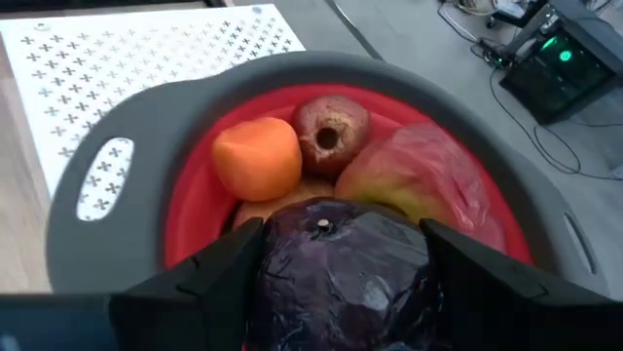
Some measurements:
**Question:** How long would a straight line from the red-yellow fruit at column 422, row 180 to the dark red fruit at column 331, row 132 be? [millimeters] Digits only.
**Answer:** 52

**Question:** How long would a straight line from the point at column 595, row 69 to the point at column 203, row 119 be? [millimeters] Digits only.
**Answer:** 2430

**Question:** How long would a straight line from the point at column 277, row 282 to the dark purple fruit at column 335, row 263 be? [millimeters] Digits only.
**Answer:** 15

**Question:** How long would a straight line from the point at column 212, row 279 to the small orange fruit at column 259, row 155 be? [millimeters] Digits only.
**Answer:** 74

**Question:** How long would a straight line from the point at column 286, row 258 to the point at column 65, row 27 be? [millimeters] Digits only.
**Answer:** 260

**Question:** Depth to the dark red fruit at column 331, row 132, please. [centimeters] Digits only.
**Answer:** 15.4

